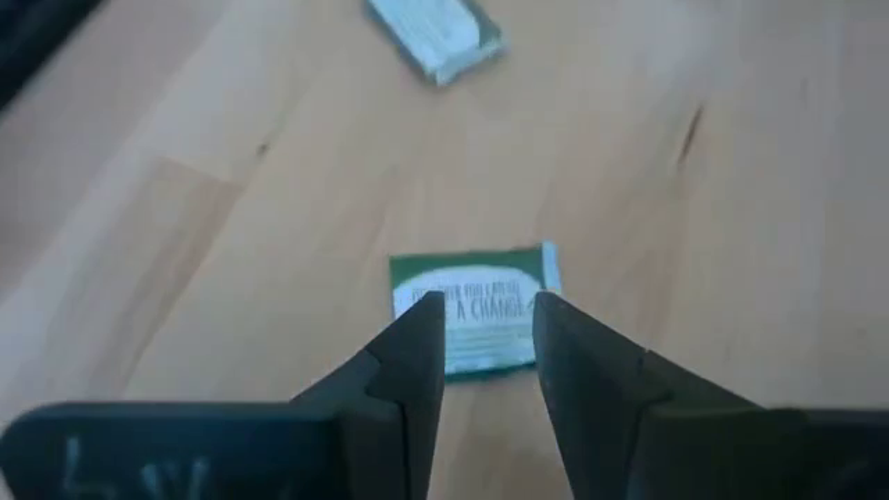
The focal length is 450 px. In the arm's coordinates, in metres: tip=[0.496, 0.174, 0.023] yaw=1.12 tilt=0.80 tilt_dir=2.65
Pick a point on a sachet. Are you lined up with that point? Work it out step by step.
Sachet: at (472, 313)
Spot straight below the gripper: (478, 348)
Offset right in the picture ≈ -0.002 m
Offset up in the picture ≈ 0.010 m
Picture right, in the arm's axes = (cos(yaw), sin(yaw)) = (cos(1.12), sin(1.12)) = (0.436, 0.900)
Picture up, in the arm's axes = (-sin(yaw), cos(yaw)) = (-0.900, 0.436)
Move = offset right × picture right + offset up × picture up = -0.002 × (0.436, 0.900) + 0.010 × (-0.900, 0.436) = (-0.010, 0.003) m
Target = tip + move = (0.496, 0.174) + (-0.010, 0.003) = (0.486, 0.177) m
Length of the move = √((-0.010)² + 0.003²) = 0.010 m
Lined up (within 0.02 m)? 0.010 < 0.02, so yes
